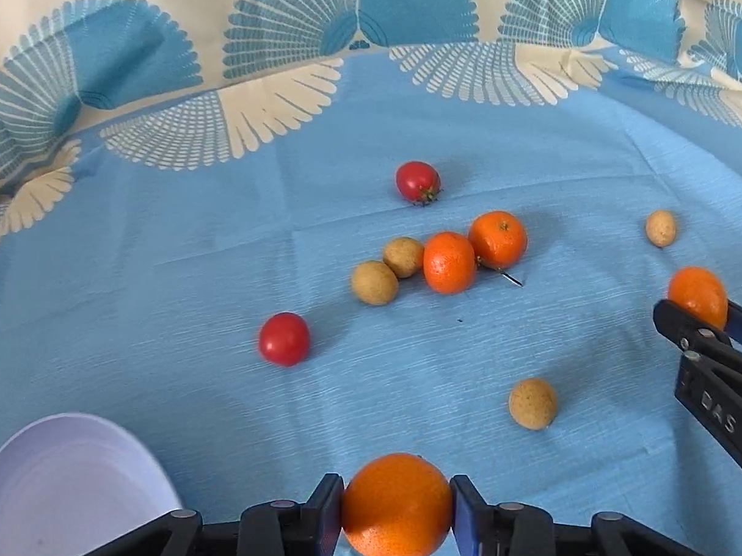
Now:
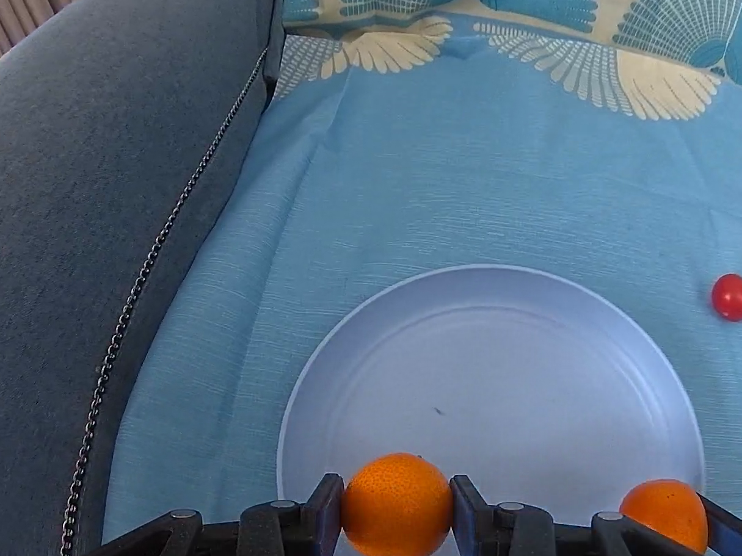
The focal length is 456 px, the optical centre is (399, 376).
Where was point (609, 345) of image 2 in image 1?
[124, 459]
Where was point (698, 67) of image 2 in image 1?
[332, 53]
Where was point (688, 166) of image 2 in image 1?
[277, 190]
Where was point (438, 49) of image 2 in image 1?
[71, 176]
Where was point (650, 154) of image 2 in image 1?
[231, 200]
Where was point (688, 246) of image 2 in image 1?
[248, 297]
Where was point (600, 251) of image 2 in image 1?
[149, 350]
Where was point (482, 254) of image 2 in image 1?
[61, 398]
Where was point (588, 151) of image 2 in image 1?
[163, 235]
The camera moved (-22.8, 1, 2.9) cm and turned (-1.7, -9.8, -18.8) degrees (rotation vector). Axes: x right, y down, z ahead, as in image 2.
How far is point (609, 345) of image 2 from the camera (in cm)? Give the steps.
Match in image 1: (124, 459)
Lens distortion: too large to triangulate
Depth ≈ 21.4 cm
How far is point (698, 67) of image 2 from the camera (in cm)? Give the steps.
Match in image 1: (332, 53)
Lens distortion: too large to triangulate
Depth ≈ 33.6 cm
